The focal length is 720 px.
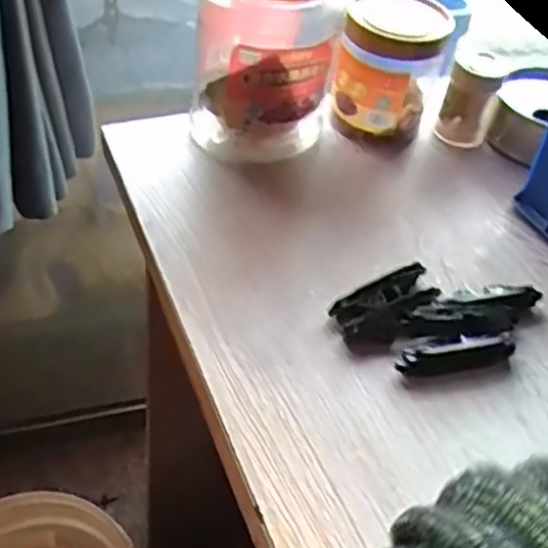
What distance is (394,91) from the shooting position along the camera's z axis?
1.976 feet

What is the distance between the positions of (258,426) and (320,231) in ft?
0.62

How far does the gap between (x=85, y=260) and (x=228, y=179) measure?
792 millimetres

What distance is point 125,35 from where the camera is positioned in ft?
3.58

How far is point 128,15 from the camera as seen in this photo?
106.0 cm

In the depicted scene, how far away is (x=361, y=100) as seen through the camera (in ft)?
2.01

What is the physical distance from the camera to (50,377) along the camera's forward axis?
1421 millimetres

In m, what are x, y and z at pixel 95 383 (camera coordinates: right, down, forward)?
(-0.365, 0.223, 1.467)

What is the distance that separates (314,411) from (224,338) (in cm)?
7.3

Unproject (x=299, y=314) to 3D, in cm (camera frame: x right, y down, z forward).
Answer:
(1.7, 2.7, 48.8)

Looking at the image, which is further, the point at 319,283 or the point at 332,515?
the point at 319,283

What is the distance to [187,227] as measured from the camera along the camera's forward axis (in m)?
0.55

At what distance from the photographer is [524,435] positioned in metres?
0.44

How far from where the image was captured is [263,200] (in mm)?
582

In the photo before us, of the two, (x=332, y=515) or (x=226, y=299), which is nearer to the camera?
(x=332, y=515)

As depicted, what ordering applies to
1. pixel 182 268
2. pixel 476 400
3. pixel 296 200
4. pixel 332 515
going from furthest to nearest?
pixel 296 200
pixel 182 268
pixel 476 400
pixel 332 515

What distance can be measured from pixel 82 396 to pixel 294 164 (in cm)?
100.0

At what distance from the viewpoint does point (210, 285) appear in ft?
1.64

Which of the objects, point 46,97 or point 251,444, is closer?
point 251,444

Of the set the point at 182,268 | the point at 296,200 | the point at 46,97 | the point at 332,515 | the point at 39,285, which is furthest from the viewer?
the point at 39,285

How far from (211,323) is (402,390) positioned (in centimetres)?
12.7

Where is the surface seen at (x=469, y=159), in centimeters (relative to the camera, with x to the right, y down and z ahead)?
(17.2, -10.1, 64.1)

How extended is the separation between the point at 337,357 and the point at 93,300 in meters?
0.99
